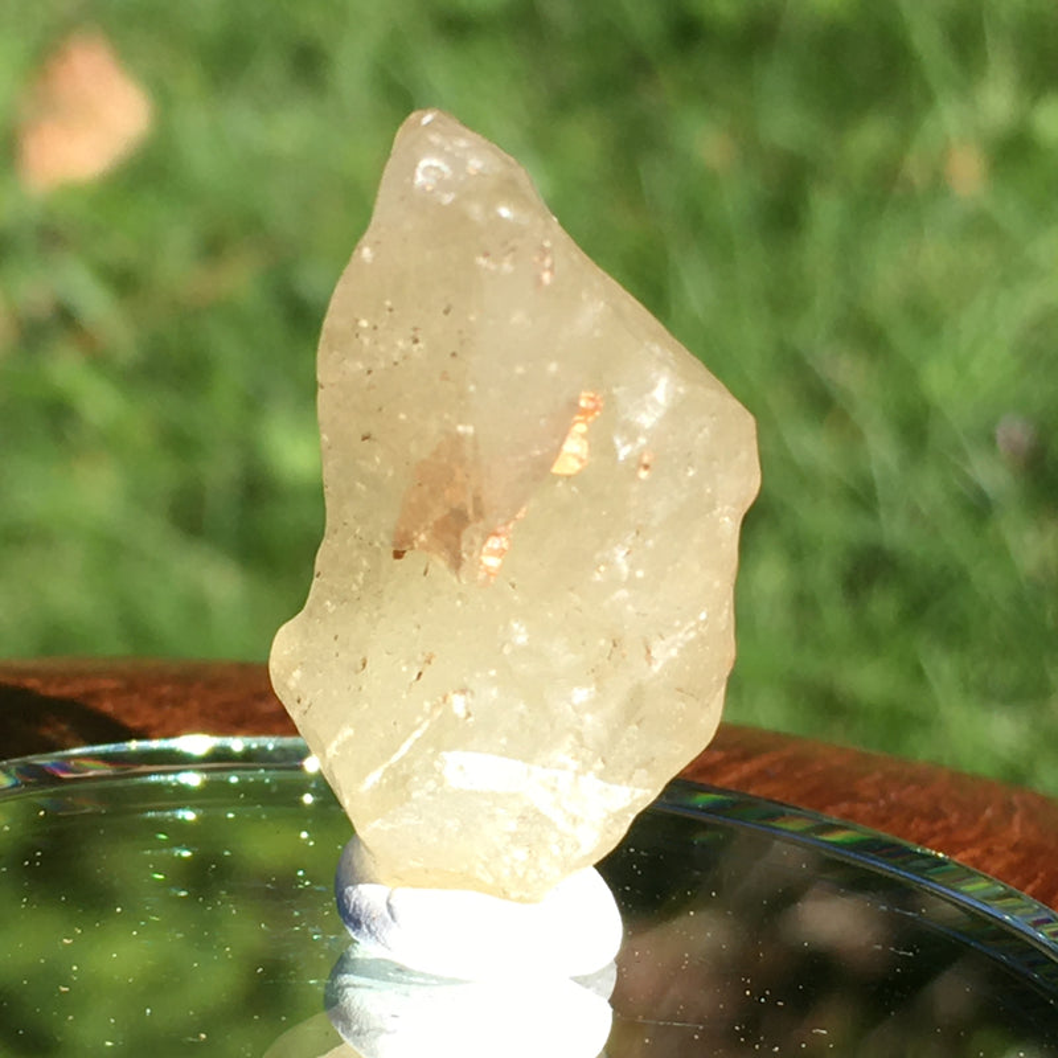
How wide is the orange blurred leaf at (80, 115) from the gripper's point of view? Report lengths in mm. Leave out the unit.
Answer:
30
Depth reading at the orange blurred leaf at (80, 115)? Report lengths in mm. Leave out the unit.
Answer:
744
